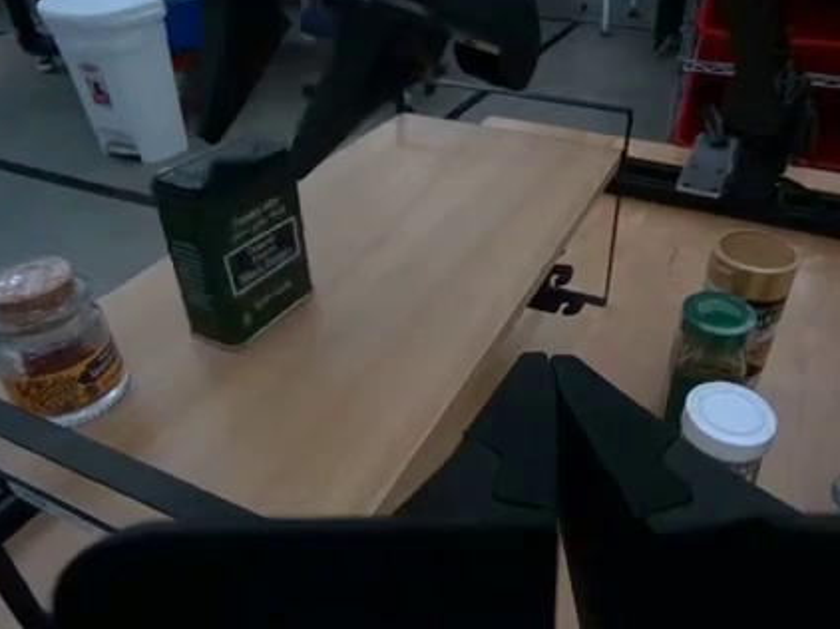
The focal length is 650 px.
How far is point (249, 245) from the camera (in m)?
0.291
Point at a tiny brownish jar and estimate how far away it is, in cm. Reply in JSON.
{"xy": [50, 351], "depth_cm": 24.0}
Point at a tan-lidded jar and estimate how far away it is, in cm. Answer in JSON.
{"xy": [755, 257], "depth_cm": 44.4}
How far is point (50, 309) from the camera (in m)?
0.237
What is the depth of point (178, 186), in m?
0.264
